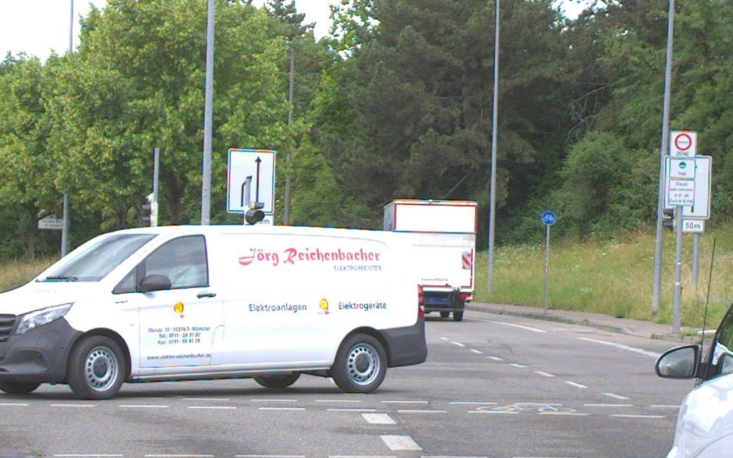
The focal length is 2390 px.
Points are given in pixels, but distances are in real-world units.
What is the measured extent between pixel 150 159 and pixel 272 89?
14.3 feet

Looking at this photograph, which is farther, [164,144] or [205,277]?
[164,144]

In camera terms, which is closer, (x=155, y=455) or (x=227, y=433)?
(x=155, y=455)

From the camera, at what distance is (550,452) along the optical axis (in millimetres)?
18597

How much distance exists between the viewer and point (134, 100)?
69347 mm

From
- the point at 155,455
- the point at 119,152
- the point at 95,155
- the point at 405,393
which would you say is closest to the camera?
the point at 155,455

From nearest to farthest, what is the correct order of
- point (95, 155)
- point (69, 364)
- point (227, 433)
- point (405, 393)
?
1. point (227, 433)
2. point (69, 364)
3. point (405, 393)
4. point (95, 155)

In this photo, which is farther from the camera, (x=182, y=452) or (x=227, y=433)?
(x=227, y=433)

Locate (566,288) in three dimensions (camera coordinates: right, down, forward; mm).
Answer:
(6691, 1958, 80043)

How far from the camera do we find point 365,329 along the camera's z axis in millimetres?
26751

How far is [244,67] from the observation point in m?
70.9

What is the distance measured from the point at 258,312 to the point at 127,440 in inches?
263

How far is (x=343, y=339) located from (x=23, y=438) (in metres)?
7.92

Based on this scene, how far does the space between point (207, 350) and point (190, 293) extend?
0.65 m

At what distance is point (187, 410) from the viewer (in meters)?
23.2

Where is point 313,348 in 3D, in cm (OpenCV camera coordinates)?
(-59, 131, 2632)

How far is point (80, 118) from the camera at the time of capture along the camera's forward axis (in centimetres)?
7727

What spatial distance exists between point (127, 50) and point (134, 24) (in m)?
1.04

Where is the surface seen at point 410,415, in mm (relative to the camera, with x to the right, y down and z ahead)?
(416, 1765, 22741)

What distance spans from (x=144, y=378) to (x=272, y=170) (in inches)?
1417

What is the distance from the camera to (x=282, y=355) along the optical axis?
85.5 feet

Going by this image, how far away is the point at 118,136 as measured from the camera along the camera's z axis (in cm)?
6802

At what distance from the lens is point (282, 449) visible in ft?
60.9
